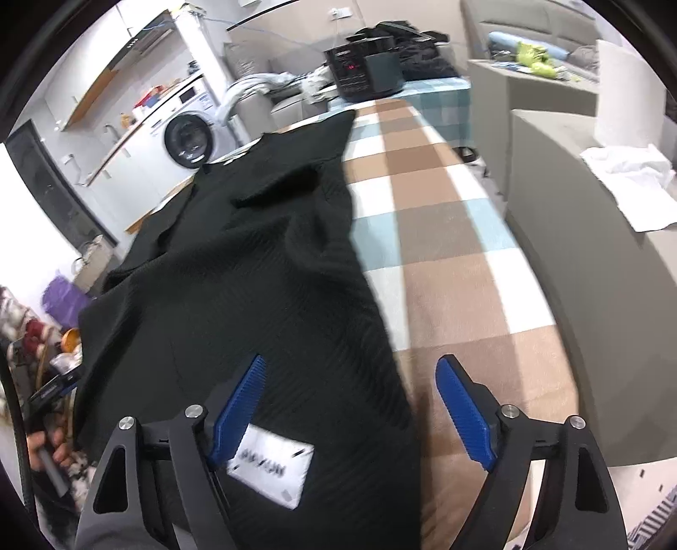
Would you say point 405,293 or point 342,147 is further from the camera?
point 342,147

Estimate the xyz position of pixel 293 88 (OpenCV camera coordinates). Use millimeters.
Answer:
(-350, -1291, 1254)

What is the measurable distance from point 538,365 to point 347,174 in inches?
10.05

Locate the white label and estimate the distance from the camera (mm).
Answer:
(271, 470), 121 mm

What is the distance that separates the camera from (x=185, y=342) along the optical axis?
0.644 feet

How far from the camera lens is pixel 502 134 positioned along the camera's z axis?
0.475 meters

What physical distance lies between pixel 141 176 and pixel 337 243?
2.593 metres

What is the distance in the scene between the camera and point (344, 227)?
0.633 ft

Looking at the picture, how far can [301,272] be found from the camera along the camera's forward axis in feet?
0.603

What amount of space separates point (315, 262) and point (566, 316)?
0.253 metres

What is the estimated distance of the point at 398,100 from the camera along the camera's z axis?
0.419 metres

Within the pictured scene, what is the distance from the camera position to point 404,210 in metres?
0.210

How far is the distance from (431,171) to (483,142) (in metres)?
0.651

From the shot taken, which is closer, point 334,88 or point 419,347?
point 419,347

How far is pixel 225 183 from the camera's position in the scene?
0.374m

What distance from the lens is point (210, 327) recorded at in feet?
0.641

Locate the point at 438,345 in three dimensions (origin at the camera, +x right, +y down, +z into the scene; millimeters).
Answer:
(51, 31, 140)

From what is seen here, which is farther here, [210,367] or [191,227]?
[191,227]
